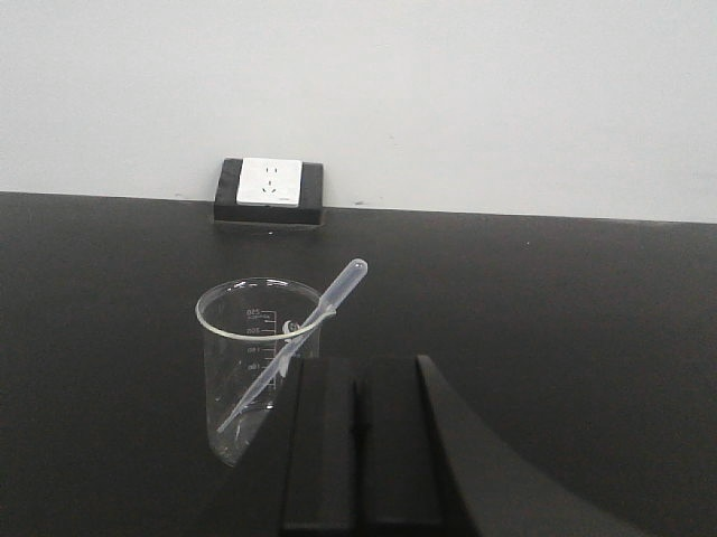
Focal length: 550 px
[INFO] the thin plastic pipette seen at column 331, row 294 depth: 0.331 meters
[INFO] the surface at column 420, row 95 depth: 0.790 meters
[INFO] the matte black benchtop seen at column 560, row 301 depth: 0.584 meters
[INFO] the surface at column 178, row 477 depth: 0.328 meters
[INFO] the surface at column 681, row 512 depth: 0.325 meters
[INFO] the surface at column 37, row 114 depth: 0.782 meters
